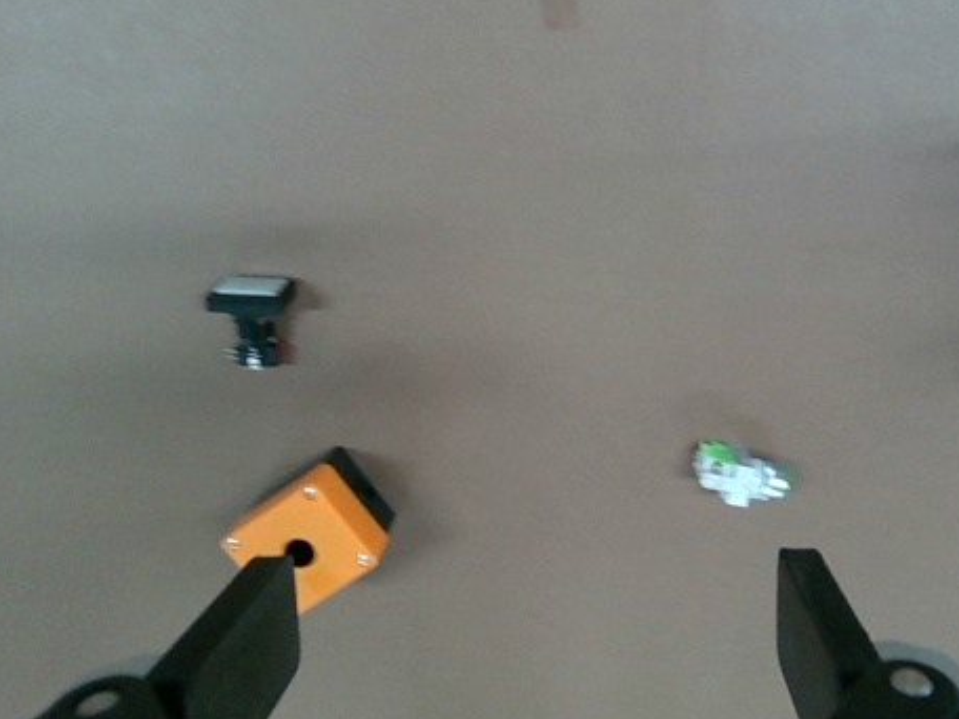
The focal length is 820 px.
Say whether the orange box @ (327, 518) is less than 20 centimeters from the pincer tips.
no
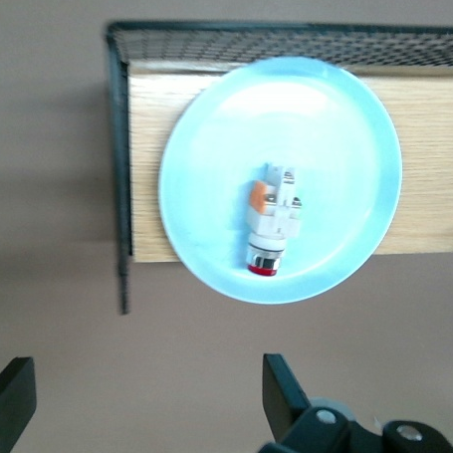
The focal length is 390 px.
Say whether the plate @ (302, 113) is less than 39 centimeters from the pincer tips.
yes
